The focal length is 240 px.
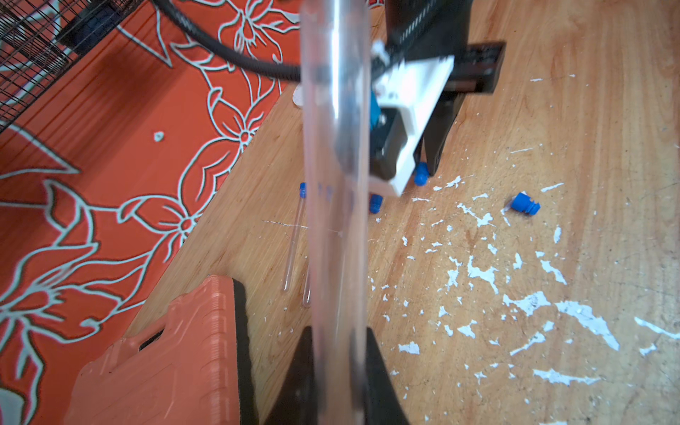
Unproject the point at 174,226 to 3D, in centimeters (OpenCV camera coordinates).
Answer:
(-36.1, 4.2, 50.5)

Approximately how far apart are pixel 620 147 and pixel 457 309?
20.7cm

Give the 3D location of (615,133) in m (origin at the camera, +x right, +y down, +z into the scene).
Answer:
(0.260, -0.065, 0.228)

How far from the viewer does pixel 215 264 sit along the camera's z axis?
41.3 centimetres

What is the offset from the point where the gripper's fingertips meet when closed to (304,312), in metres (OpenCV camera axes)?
(-0.049, 0.071, 0.196)

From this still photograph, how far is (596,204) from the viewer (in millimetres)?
209

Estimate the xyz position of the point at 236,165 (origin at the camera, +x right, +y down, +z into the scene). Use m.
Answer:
(-0.246, -0.084, 0.540)

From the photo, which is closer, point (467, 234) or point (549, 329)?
point (549, 329)

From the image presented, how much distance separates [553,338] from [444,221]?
0.407 feet

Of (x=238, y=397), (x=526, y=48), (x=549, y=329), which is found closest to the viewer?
(x=549, y=329)

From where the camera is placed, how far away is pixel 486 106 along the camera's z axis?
0.310m

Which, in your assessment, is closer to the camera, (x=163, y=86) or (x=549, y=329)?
(x=549, y=329)

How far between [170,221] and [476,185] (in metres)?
0.562

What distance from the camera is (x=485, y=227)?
9.55 inches

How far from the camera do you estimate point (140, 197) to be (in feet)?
1.481

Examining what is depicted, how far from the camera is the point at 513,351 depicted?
19.0cm

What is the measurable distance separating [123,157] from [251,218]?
0.820ft

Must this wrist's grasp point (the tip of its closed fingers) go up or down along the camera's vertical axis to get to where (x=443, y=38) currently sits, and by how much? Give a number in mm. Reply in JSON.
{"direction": "up", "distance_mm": 153}

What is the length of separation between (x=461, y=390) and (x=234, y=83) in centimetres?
64.6

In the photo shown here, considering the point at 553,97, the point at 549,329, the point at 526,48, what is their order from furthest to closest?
the point at 526,48 → the point at 553,97 → the point at 549,329

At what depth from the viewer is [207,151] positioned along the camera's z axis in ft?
1.742

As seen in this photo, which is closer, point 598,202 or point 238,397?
point 598,202

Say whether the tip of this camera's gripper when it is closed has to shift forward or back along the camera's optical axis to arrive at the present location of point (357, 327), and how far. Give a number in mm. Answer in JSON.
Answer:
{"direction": "back", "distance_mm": 29}

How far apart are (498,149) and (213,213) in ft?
1.651

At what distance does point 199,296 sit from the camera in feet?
1.007

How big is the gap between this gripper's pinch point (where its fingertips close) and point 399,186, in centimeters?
9.0

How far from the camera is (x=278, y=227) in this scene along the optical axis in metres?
0.381
